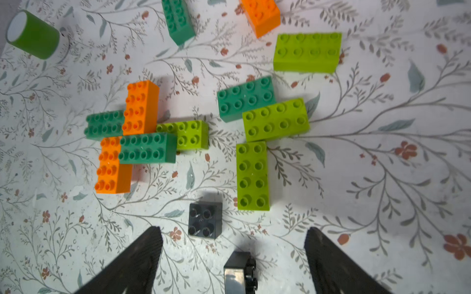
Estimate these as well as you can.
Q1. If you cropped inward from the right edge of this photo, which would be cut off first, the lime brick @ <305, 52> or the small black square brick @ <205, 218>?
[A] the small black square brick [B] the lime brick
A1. [B] the lime brick

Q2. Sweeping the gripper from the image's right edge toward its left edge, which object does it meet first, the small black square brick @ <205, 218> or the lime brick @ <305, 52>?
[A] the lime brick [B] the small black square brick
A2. [A] the lime brick

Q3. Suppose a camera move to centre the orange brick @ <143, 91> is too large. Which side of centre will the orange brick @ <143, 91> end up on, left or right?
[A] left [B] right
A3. [B] right

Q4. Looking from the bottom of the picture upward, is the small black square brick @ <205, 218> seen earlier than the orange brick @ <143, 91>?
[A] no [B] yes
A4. [B] yes

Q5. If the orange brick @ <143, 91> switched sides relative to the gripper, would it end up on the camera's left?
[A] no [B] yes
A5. [A] no

